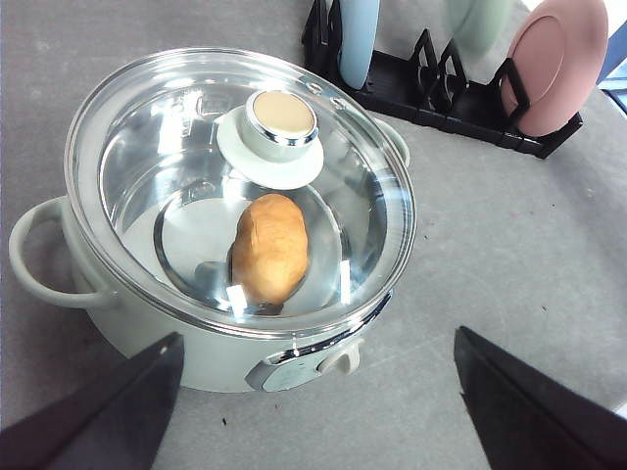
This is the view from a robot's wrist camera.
Is the potato seen at <267, 247> found on the right side of the jaws from the camera's view?
=> no
Along the approach direction, how far must the gripper still advance to reach the potato seen at <267, 247>?
=> 19.9 cm
